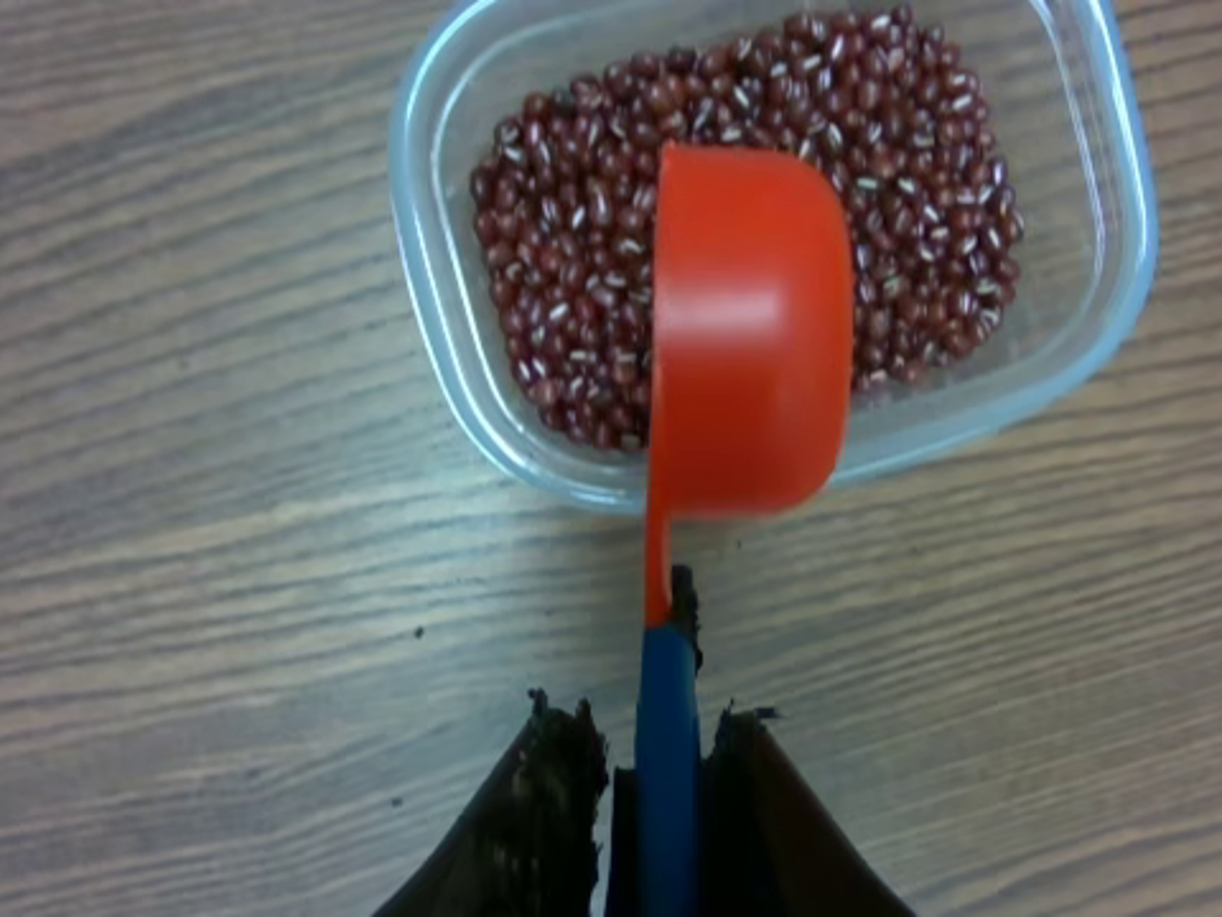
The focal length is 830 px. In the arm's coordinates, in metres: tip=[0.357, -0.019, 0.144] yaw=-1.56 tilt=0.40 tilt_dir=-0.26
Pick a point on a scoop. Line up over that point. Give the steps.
Scoop: pixel (754, 255)
Where the gripper would land: (663, 758)
Gap right in the image ≈ 0.017 m
Gap up in the image ≈ 0.064 m
Image right, in the arm's axes = (cos(yaw), sin(yaw)) = (cos(-1.56), sin(-1.56)) = (0.011, -1.000)
Image up, in the arm's axes = (-sin(yaw), cos(yaw)) = (1.000, 0.011)
Move = gap right · image right + gap up · image up = 0.017 · (0.011, -1.000) + 0.064 · (1.000, 0.011) = (0.064, -0.016) m
Goal = tip + move = (0.357, -0.019) + (0.064, -0.016) = (0.421, -0.035) m
Distance to move = √(0.064² + (-0.016)²) = 0.066 m
Lined up before the move (within 0.02 m)? 0.066 ≥ 0.02, so no
